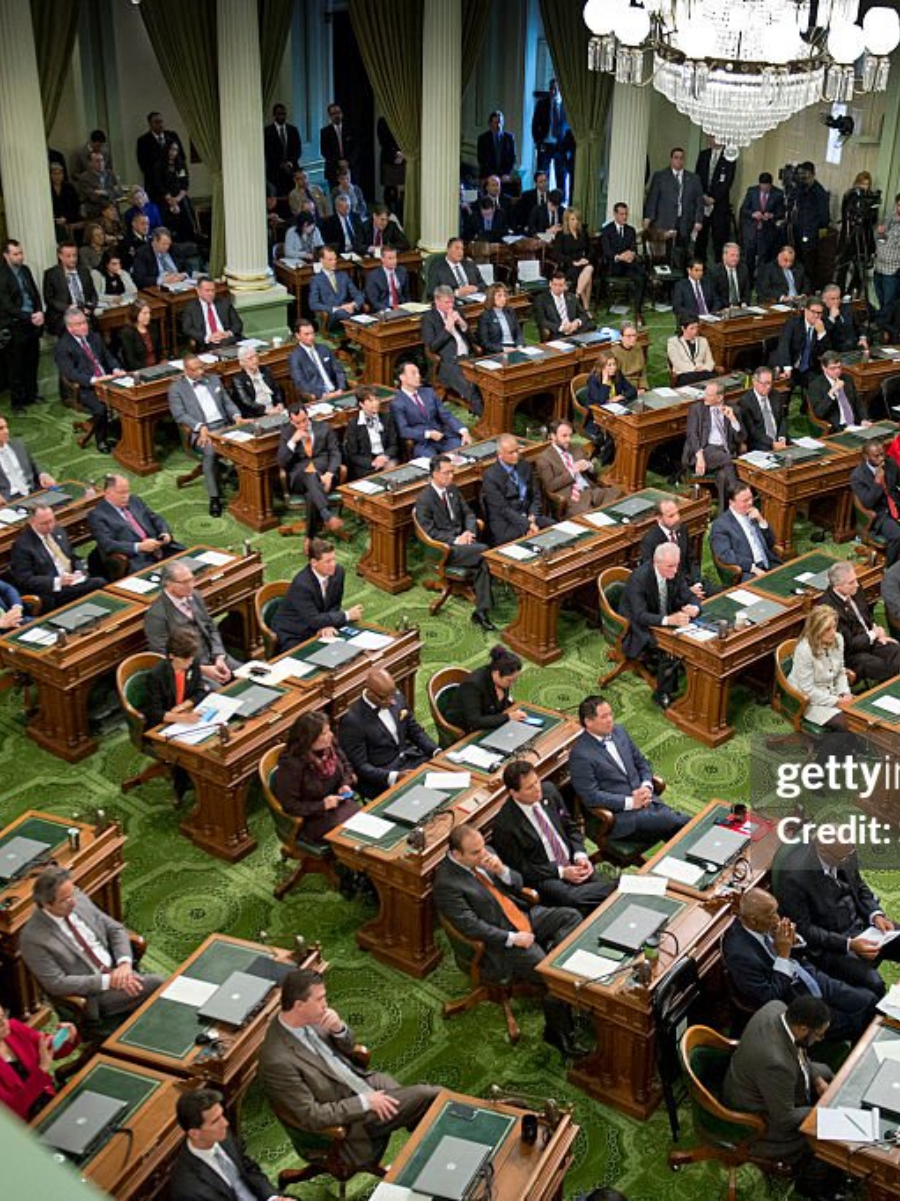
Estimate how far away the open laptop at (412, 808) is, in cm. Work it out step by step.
Edges: (381, 813), (451, 795)
Physical span ≈ 32.8 cm
Apparent span = √((451 − 381)² + (813 − 795)²) = 72 px
Focal length ≈ 1590 px
Depth = focal length × physical span ÷ apparent span = 1590 × 32.8 ÷ 72 = 724.3 cm
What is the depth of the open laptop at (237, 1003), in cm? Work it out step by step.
Edges: (200, 1015), (275, 982)
Physical span ≈ 30.9 cm
Apparent span = √((275 − 200)² + (1015 − 982)²) = 82 px
Depth = focal length × physical span ÷ apparent span = 1590 × 30.9 ÷ 82 = 599.2 cm
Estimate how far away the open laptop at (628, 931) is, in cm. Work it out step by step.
Edges: (599, 941), (668, 916)
Physical span ≈ 29.8 cm
Apparent span = √((668 − 599)² + (941 − 916)²) = 73 px
Depth = focal length × physical span ÷ apparent span = 1590 × 29.8 ÷ 73 = 649.1 cm
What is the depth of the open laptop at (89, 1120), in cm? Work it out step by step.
Edges: (107, 1094), (59, 1151)
Physical span ≈ 24.4 cm
Apparent span = √((107 − 59)² + (1151 − 1094)²) = 75 px
Depth = focal length × physical span ÷ apparent span = 1590 × 24.4 ÷ 75 = 517.3 cm
